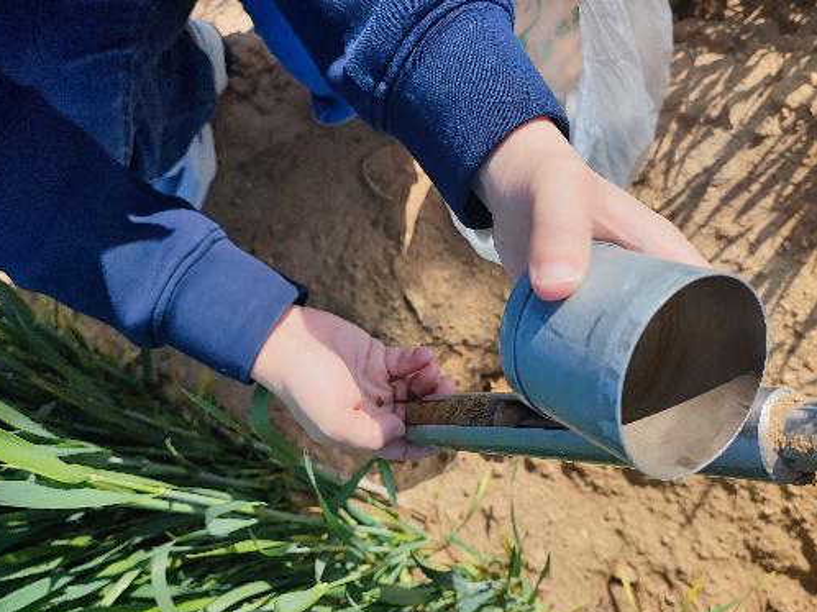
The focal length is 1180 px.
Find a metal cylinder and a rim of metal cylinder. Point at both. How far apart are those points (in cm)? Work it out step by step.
Metal cylinder: pixel (642, 360), depth ≈ 48.6 cm
Rim of metal cylinder: pixel (689, 396), depth ≈ 48.4 cm
Difference in the image plane ≈ 2.4 cm
Depth difference = 48.6 - 48.4 = 0.2 cm
Distance = √(difference in the image plane² + depth difference²) = √(2.4² + 0.2²) = 2.4 cm
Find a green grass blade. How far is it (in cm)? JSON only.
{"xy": [168, 601], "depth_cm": 59.9}
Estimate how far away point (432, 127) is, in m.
0.592
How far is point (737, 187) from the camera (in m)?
0.821
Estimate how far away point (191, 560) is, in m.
0.729
